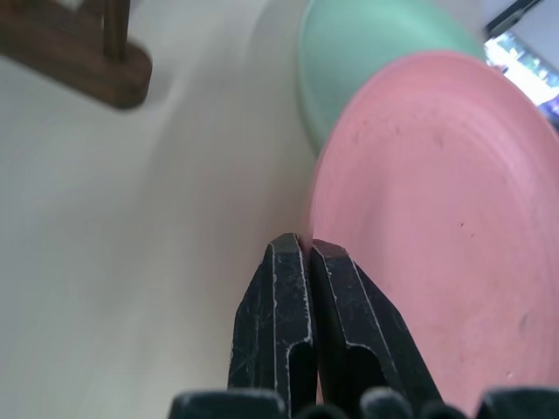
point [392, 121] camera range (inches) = 6
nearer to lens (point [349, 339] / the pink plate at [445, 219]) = point [349, 339]
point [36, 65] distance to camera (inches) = 6
